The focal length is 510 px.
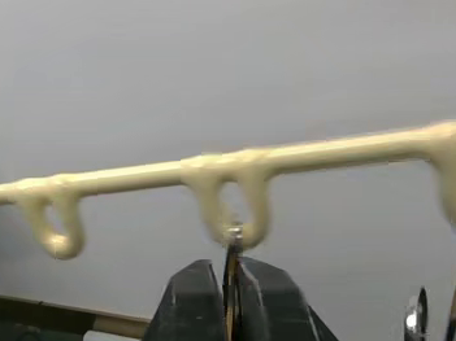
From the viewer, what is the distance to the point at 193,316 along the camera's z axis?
7.3cm

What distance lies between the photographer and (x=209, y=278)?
8.5 centimetres

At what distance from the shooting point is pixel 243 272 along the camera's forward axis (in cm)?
8.9

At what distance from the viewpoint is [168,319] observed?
73 millimetres

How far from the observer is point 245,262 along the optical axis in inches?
3.62

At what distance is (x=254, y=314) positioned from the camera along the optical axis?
78 millimetres

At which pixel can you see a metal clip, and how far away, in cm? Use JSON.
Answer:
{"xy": [230, 252], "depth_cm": 9.4}
